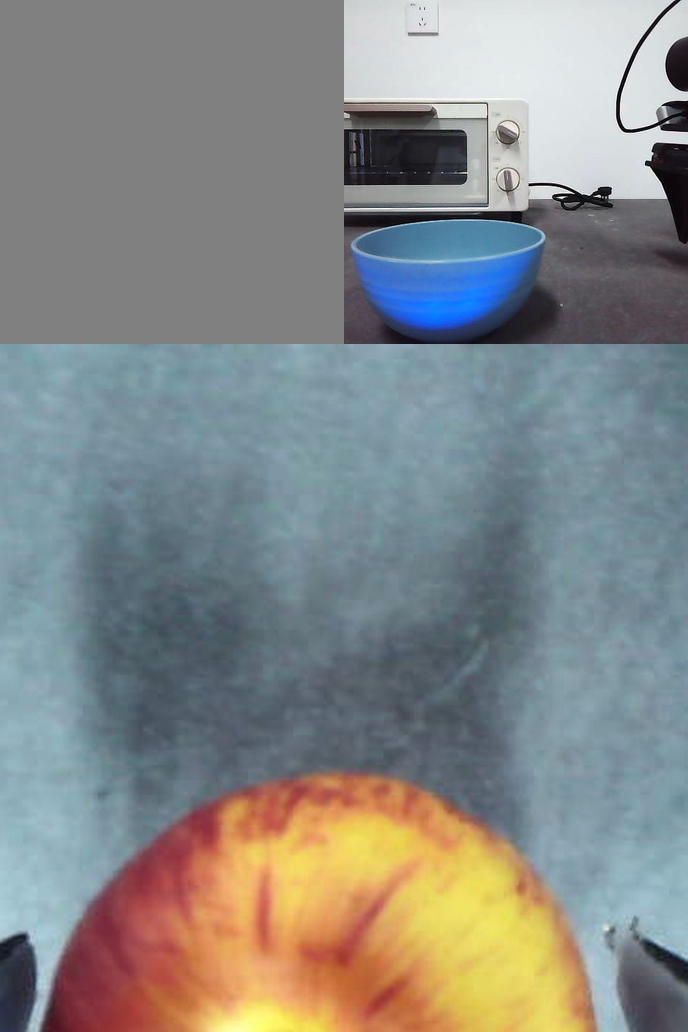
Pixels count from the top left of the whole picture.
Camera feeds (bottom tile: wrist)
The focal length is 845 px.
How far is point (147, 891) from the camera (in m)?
0.100
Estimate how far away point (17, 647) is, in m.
0.147
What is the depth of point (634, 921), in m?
0.154
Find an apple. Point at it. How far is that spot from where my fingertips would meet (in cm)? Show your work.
Where the fingertips would meet: pixel (337, 956), depth ≈ 13.4 cm
Apple: pixel (320, 1003), depth ≈ 9.6 cm
Forward = object depth - fingertip depth = 9.6 - 13.4 = -3.8 cm
Right of the fingertips ≈ -0.2 cm
Down from the fingertips ≈ -0.2 cm
Total distance = sqrt(forward^2 + right^2 + down^2) = sqrt((-3.8)^2 + (-0.2)^2 + (-0.2)^2) = 3.8 cm
